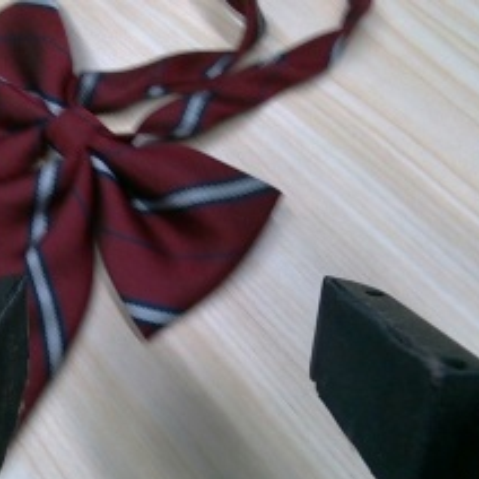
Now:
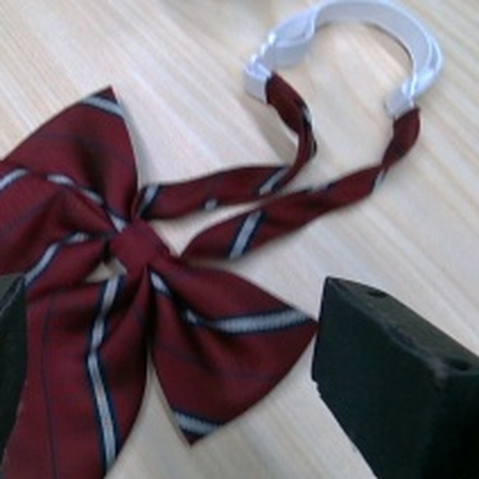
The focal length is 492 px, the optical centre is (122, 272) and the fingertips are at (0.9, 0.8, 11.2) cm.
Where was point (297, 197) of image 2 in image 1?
[248, 73]
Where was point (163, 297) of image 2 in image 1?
[108, 181]
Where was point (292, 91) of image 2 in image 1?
out of view
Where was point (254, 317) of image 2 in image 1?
[207, 187]
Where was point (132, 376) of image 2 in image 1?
[77, 268]
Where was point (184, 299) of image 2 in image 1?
[131, 183]
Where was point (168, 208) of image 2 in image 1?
[110, 98]
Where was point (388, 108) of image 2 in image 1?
out of view
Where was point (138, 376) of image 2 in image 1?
[85, 267]
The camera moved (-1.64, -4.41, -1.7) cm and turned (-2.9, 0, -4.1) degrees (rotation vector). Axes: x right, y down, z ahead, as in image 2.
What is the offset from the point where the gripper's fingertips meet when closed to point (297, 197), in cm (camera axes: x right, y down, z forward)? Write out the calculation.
Same point in image 1: (248, 73)
Lens distortion: small
Without the rotation = (248, 73) rotated by (2.9, 0, 4.1) degrees = (266, 53)
Parallax in y = 53 − 197 = -144 px
Pixels from centre = 53 − 272 = -219 px
Depth = (focal length × move down − pixels from centre × move ahead) / parallax = (492 × (-4.41) − (-219) × (-1.7)) / (-144) = (-2169.72 − 372.3) / (-144) = -2542.02 / (-144) = 17.7 cm
Right of the camera = (x − centre x) × depth / focal length = (297 − 122) × 17.7 / 492 = 6.3 cm
Down from the camera = (y − centre y) × depth / focal length = (197 − 272) × 17.7 / 492 = -2.7 cm
From the fingertips = (right, down, depth) − fingertips = (6.3, -2.7, 17.7) − (0.9, 0.8, 11.2) = (5.4, -3.5, 6.5) cm
Would closing now pinch that exact spot? no
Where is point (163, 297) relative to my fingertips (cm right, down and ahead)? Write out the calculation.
Same point in image 1: (108, 181)
Lens distortion: small
Without the rotation = (108, 181) rotated by (2.9, 0, 4.1) degrees = (115, 154)
Parallax in y = 154 − 297 = -143 px
Pixels from centre = 154 − 272 = -118 px
Depth = (focal length × move down − pixels from centre × move ahead) / parallax = (492 × (-4.41) − (-118) × (-1.7)) / (-143) = (-2169.72 − 200.6) / (-143) = -2370.32 / (-143) = 16.6 cm
Right of the camera = (x − centre x) × depth / focal length = (163 − 122) × 16.6 / 492 = 1.4 cm
Down from the camera = (y − centre y) × depth / focal length = (297 − 272) × 16.6 / 492 = 0.8 cm
From the fingertips = (right, down, depth) − fingertips = (1.4, 0.8, 16.6) − (0.9, 0.8, 11.2) = (0.5, 0.0, 5.4) cm
Would closing now pinch that exact spot? no
